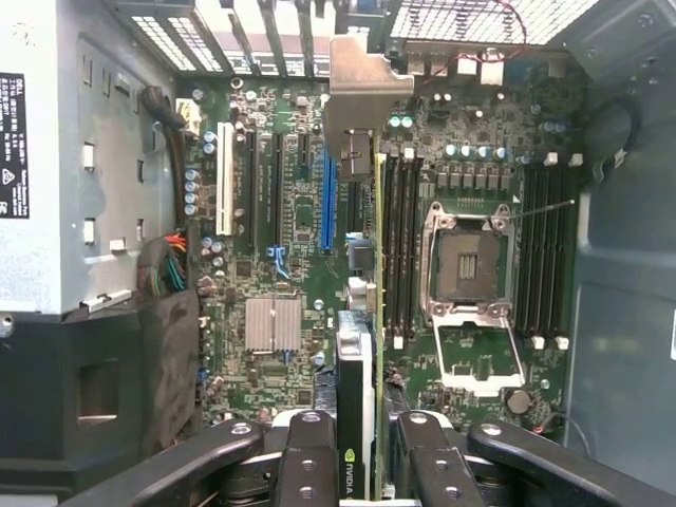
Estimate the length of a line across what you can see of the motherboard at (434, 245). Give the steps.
Physical size ≈ 30.5 cm
Edge pixels: (201, 249), (574, 243)
Size in pixels = sqrt((574 - 201)^2 + (249 - 243)^2) = 373 px
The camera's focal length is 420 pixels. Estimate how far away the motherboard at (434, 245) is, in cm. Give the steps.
Depth = focal length * physical size / size in pixels = 420 * 30.5 / 373 = 34.3 cm
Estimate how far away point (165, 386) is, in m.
0.255
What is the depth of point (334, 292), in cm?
34.1
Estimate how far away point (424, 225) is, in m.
0.338
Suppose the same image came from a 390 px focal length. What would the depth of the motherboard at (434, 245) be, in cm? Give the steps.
Depth = focal length * physical size / size in pixels = 390 * 30.5 / 373 = 31.9 cm
